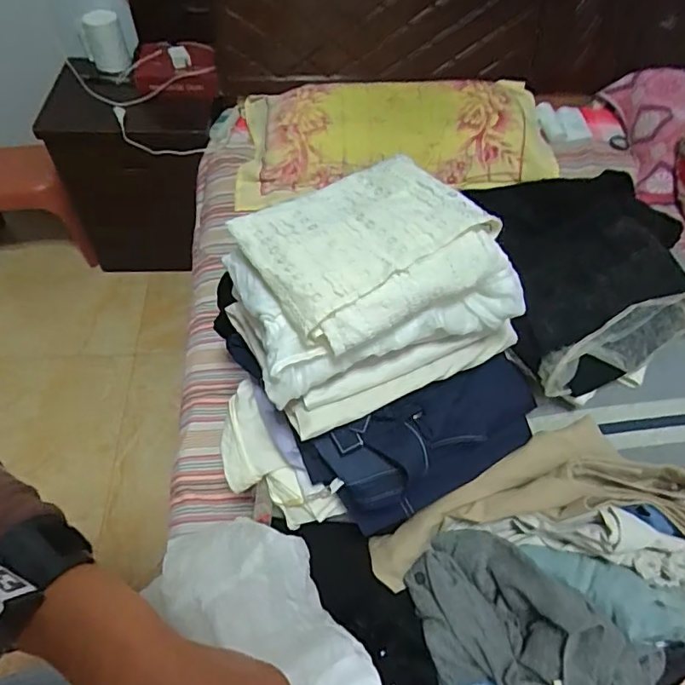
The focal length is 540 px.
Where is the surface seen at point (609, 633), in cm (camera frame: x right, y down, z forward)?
(24.2, 26.4, 48.9)

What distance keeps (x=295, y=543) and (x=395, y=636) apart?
138mm

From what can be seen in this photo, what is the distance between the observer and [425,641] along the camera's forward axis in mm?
556

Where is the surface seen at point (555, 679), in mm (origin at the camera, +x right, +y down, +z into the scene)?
(197, 311, 498)

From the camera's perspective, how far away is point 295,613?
1.504 ft

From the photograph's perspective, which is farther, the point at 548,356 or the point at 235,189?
the point at 235,189

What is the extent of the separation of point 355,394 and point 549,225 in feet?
1.148

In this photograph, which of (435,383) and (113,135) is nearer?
(435,383)

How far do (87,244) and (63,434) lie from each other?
63.7 cm

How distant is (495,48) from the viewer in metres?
1.305

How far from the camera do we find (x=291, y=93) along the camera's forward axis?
50.12 inches

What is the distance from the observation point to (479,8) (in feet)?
3.998

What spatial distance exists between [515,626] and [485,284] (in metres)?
0.364

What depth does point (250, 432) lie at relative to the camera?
24.64 inches

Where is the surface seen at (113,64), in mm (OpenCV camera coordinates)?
(-716, -870, 1688)

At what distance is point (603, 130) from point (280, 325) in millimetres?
1213

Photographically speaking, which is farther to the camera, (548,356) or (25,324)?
(25,324)

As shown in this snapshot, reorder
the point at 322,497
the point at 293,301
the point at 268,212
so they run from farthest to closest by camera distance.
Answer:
the point at 322,497 > the point at 268,212 > the point at 293,301

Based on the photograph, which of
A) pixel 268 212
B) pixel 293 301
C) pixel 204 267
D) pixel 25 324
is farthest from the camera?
pixel 25 324

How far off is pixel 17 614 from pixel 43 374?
55.44 inches

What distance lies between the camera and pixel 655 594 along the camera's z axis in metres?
0.514

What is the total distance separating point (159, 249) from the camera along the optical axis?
5.517ft

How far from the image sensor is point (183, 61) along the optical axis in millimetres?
1357
